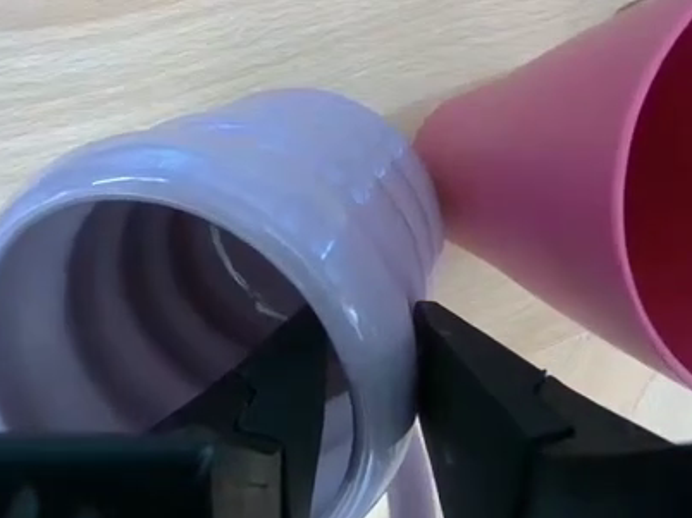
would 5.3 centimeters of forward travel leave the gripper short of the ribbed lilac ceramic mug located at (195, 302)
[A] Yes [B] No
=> [B] No
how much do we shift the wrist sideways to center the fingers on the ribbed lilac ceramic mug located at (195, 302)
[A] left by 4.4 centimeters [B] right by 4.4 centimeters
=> [A] left by 4.4 centimeters
